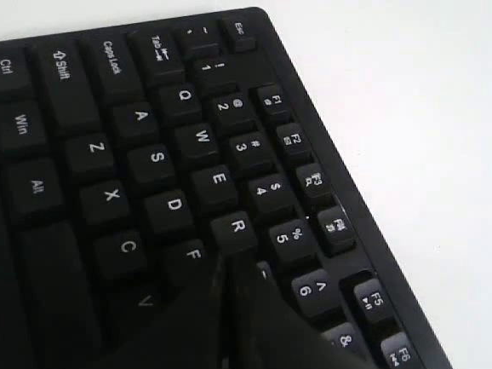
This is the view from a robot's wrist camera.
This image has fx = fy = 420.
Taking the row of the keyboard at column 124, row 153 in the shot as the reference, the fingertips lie below it.
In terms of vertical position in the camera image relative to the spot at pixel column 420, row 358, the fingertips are further up.
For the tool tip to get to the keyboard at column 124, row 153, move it 3.6 cm to the left, 3.3 cm up and 4.4 cm forward.
